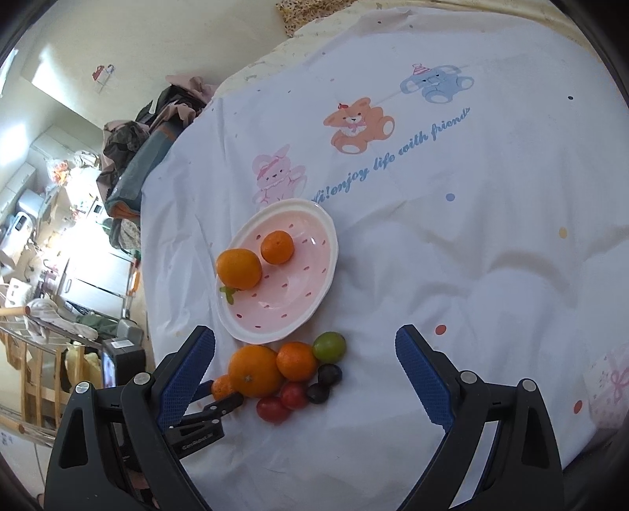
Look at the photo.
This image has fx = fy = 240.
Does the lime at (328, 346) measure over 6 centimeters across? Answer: No.
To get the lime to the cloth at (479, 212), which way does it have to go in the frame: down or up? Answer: Up.
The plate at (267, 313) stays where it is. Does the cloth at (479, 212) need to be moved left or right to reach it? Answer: Left.
